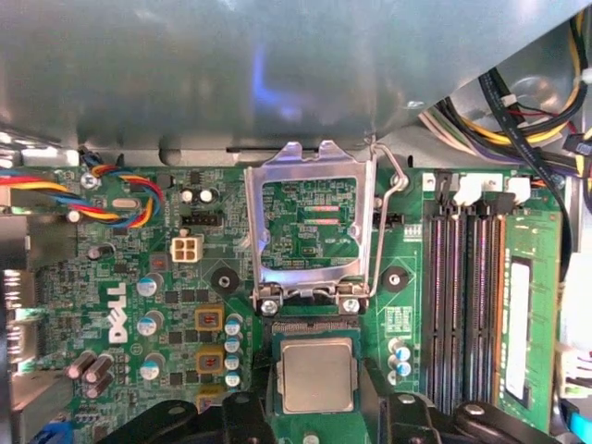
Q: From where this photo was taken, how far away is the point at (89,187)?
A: Maybe 15.4 centimeters.
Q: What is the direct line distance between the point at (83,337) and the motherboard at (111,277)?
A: Close to 2.9 centimeters.
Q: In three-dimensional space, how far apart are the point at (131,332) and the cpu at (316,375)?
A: Approximately 8.3 centimeters.
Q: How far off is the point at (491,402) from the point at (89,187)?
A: Approximately 20.2 centimeters.
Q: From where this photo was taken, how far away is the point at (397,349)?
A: About 16.1 centimeters from the camera.
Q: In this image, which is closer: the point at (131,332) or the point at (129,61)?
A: I'd say the point at (129,61).
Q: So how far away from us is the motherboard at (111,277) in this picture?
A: That's 15.8 centimeters.
